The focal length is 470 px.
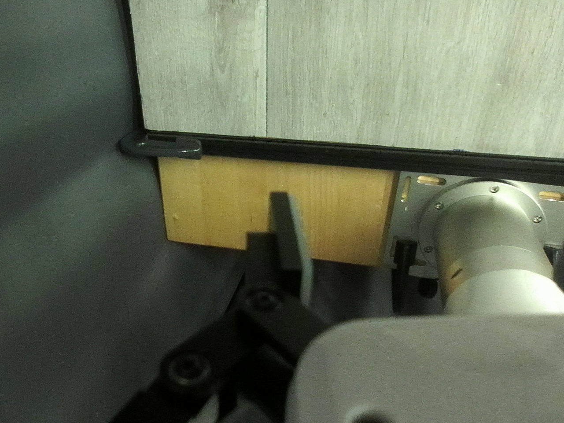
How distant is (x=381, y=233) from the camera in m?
0.562

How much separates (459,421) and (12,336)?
0.412m

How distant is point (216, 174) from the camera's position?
57.0 cm

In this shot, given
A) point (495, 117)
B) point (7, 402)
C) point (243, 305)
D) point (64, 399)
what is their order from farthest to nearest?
point (495, 117)
point (64, 399)
point (7, 402)
point (243, 305)

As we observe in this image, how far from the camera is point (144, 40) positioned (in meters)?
0.518

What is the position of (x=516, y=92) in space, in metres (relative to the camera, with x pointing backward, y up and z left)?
(-0.471, 0.112, -0.219)

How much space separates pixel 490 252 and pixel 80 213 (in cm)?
37.9

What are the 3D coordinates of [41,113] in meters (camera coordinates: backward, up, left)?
(-0.409, 0.088, 0.217)

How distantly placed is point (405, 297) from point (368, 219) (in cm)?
11.1

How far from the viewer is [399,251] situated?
55.6 centimetres

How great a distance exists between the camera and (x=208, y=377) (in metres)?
0.093

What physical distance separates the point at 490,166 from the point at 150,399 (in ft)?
1.602

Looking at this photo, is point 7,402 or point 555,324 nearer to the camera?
point 555,324

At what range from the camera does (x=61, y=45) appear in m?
0.431

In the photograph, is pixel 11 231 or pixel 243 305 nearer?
pixel 243 305

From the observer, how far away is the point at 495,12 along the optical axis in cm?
44.6

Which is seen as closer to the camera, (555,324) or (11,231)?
(555,324)

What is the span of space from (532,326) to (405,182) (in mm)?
452

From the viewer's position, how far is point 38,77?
1.331ft

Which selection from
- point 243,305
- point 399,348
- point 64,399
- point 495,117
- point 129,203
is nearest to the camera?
point 399,348

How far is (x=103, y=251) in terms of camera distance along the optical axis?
49.9cm

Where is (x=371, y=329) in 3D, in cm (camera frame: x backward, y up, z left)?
(-8.2, -2.0, -1.5)

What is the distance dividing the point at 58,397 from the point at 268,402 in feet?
1.356
